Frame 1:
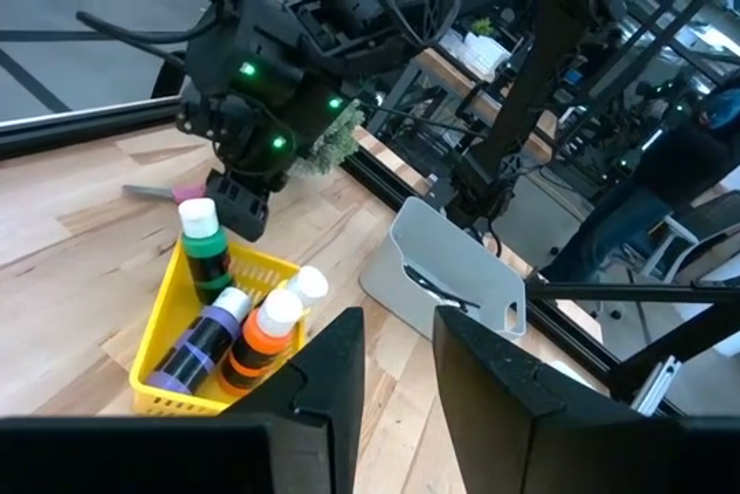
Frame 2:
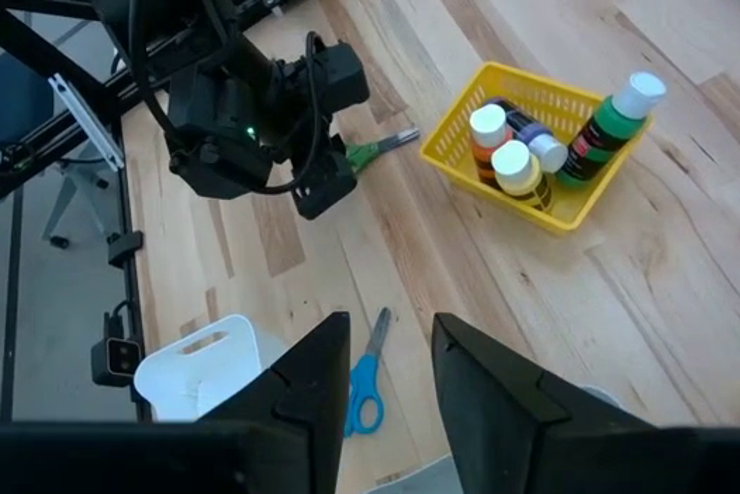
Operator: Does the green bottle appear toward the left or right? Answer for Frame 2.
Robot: Right.
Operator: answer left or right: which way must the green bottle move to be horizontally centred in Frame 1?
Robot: Right.
